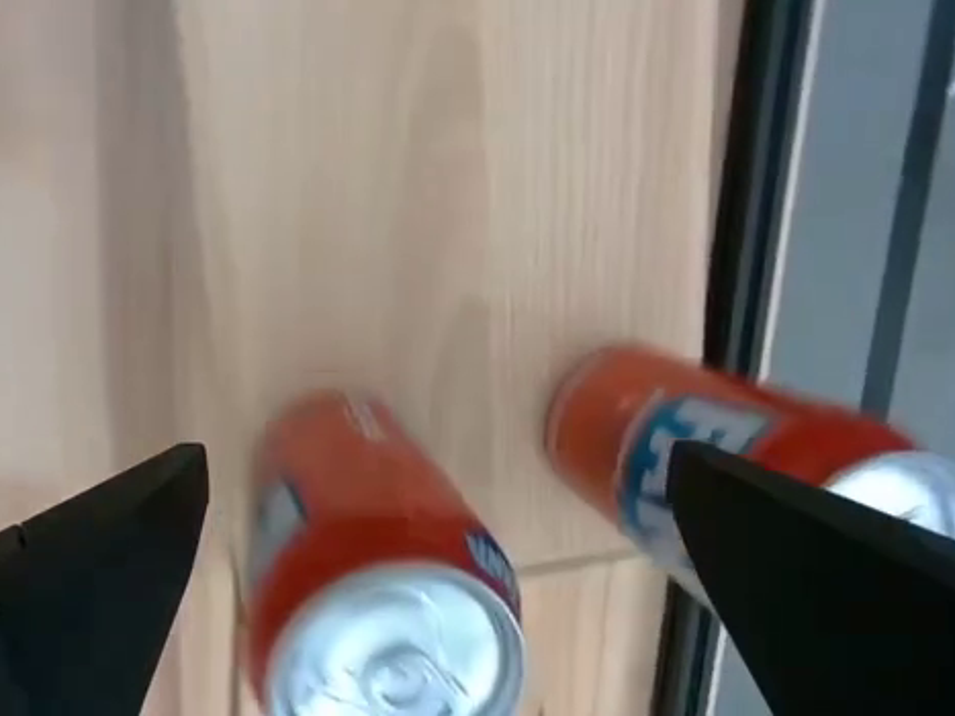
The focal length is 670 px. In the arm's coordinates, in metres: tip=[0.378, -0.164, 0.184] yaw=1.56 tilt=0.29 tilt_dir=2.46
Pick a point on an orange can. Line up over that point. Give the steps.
Orange can: at (381, 600)
Going straight down, the gripper lands at: (347, 352)
Gap right in the picture ≈ -0.009 m (as if seen from straight overhead; perspective puts the point's pixel right of the landing spot)
Gap up in the picture ≈ -0.032 m
Picture right, in the arm's axes = (cos(yaw), sin(yaw)) = (cos(1.56), sin(1.56)) = (0.011, 1.000)
Picture up, in the arm's axes = (-sin(yaw), cos(yaw)) = (-1.000, 0.011)
Move = gap right × picture right + gap up × picture up = -0.009 × (0.011, 1.000) + (-0.032) × (-1.000, 0.011) = (0.032, -0.009) m
Goal = tip + move = (0.378, -0.164) + (0.032, -0.009) = (0.410, -0.173) m
Length of the move = √(0.032² + (-0.009)²) = 0.033 m
Lined up to begin with (within 0.02 m)? 0.033 ≥ 0.02, so no
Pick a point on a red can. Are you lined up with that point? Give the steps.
Red can: at (637, 401)
Going straight down, the gripper lands at: (347, 352)
Gap right in the picture ≈ 0.085 m
Gap up in the picture ≈ -0.011 m
Picture right, in the arm's axes = (cos(yaw), sin(yaw)) = (cos(1.56), sin(1.56)) = (0.011, 1.000)
Picture up, in the arm's axes = (-sin(yaw), cos(yaw)) = (-1.000, 0.011)
Move = gap right × picture right + gap up × picture up = 0.085 × (0.011, 1.000) + (-0.011) × (-1.000, 0.011) = (0.012, 0.085) m
Goal = tip + move = (0.378, -0.164) + (0.012, 0.085) = (0.390, -0.079) m
Length of the move = √(0.012² + 0.085²) = 0.086 m
Lined up (within 0.02 m)? 0.086 ≥ 0.02, so no
